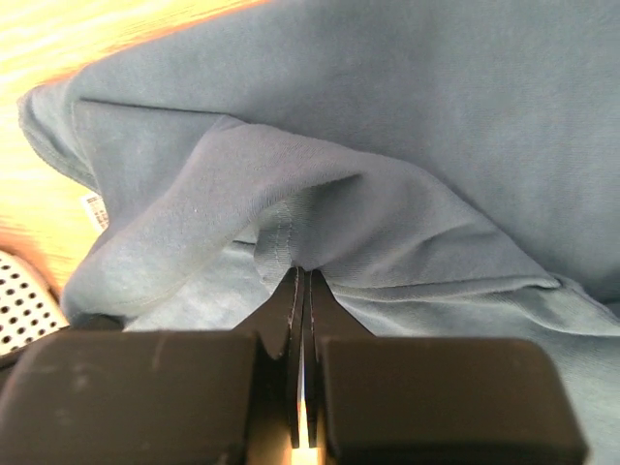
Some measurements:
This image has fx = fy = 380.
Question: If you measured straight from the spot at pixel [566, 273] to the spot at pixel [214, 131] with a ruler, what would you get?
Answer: About 13.4 cm

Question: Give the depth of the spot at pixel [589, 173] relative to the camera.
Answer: About 11.0 cm

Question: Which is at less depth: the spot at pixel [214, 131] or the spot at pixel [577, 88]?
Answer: The spot at pixel [577, 88]

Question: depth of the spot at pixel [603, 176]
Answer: About 10.9 cm

